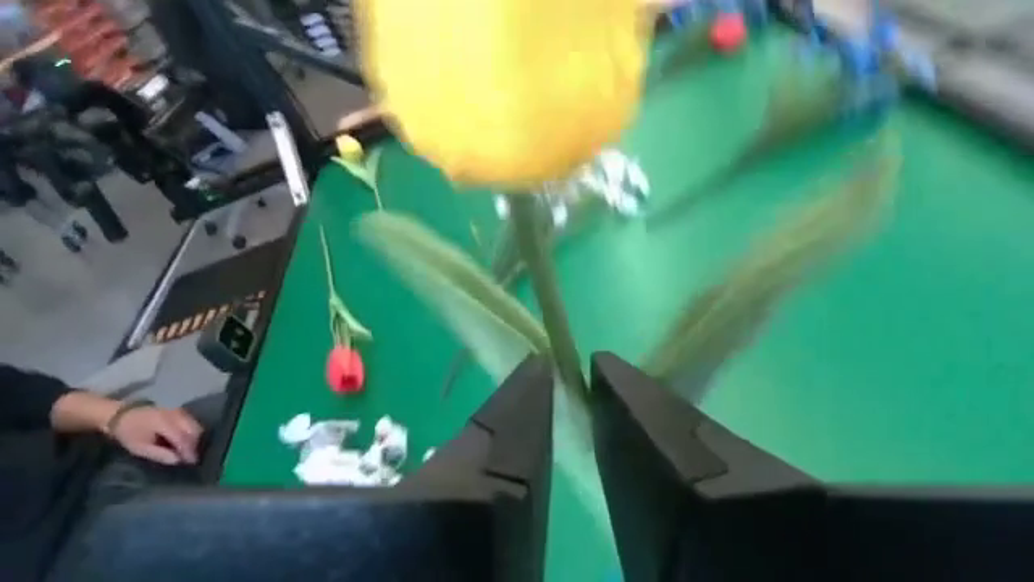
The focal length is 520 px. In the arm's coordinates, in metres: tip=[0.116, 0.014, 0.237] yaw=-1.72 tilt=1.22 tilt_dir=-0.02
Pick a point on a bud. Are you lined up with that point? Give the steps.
Bud: pixel (503, 81)
Where the gripper would land, going straight down: (566, 378)
Error right in the picture ≈ 0.008 m, after correcting for the viewing angle (in raw pixels, the point is left of the landing spot)
Error up in the picture ≈ 0.004 m
Picture right, in the arm's axes = (cos(yaw), sin(yaw)) = (cos(-1.72), sin(-1.72)) = (-0.149, -0.989)
Picture up, in the arm's axes = (-sin(yaw), cos(yaw)) = (0.989, -0.149)
Move = error right × picture right + error up × picture up = 0.008 × (-0.149, -0.989) + 0.004 × (0.989, -0.149) = (0.003, -0.009) m
Target = tip + move = (0.116, 0.014) + (0.003, -0.009) = (0.119, 0.005) m
Length of the move = √(0.003² + (-0.009)²) = 0.009 m
Lined up (within 0.02 m)? 0.009 < 0.02, so yes
